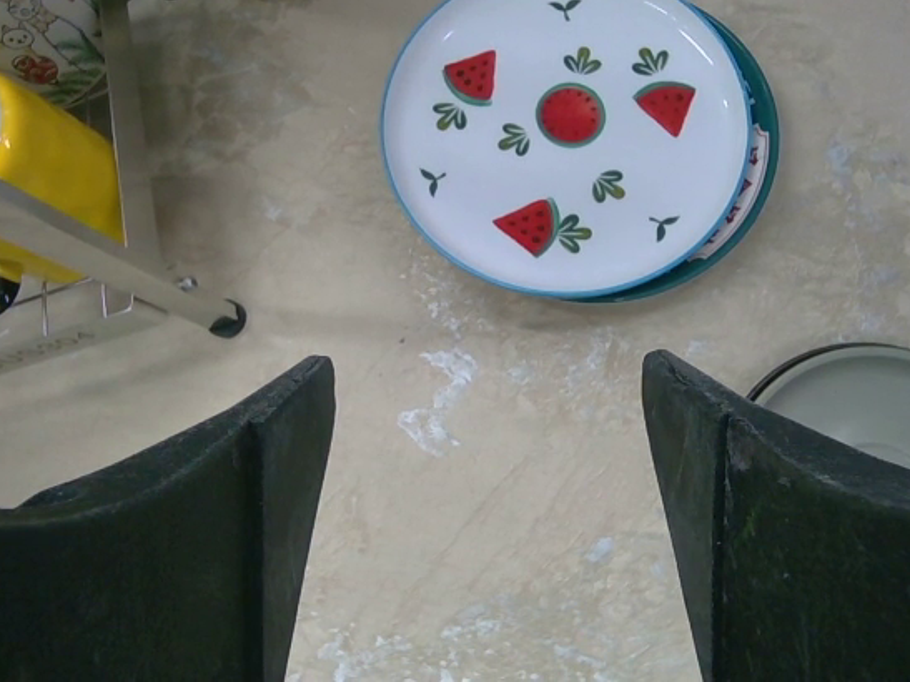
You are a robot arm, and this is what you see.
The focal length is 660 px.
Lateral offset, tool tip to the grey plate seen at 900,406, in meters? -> 0.204 m right
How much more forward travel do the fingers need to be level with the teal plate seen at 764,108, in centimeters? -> 22.3 cm
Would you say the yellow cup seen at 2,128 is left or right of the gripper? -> left
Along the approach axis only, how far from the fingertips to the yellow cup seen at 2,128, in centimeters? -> 15.6 cm
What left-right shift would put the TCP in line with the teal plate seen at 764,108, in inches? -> 6.1 in right
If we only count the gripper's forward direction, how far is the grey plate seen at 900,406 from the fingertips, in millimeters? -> 74 mm
